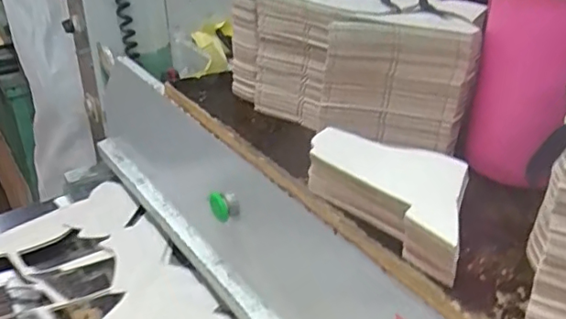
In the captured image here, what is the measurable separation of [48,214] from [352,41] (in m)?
0.74

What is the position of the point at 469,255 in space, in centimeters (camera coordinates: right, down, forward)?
(15.6, 8.0, 48.4)

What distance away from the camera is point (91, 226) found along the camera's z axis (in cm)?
99.3

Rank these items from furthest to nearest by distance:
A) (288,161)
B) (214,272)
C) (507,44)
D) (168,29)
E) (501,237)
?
(168,29) → (214,272) → (288,161) → (507,44) → (501,237)

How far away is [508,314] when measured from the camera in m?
0.42

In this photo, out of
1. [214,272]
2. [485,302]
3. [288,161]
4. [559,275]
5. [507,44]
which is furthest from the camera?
[214,272]

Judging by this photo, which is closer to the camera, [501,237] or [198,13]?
[501,237]

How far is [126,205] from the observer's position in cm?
103.0

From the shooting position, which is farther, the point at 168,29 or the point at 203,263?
the point at 168,29

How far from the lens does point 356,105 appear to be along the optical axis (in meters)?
0.60

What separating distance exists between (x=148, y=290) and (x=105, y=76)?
42.3 centimetres

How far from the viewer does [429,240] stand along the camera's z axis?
44.1 centimetres

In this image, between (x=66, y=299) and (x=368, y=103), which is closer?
(x=368, y=103)

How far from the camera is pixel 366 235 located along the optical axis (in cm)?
50.7

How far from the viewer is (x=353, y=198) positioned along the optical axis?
53.1 centimetres

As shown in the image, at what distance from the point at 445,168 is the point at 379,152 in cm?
6.3

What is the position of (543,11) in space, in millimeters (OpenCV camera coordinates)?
(237, -135, 528)

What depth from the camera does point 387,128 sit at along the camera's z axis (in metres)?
0.60

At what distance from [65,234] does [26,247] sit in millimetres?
68

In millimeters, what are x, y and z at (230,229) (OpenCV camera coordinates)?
(-80, 107, 881)

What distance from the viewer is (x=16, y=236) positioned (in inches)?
40.01

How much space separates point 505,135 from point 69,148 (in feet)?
4.12

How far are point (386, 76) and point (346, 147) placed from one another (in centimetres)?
8.8
